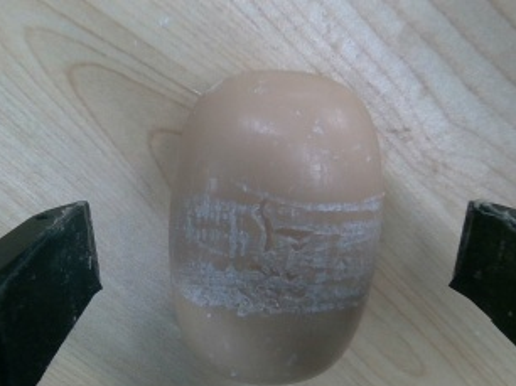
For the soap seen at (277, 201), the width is 0.048 meters.
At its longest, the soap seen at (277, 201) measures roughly 0.072 meters.
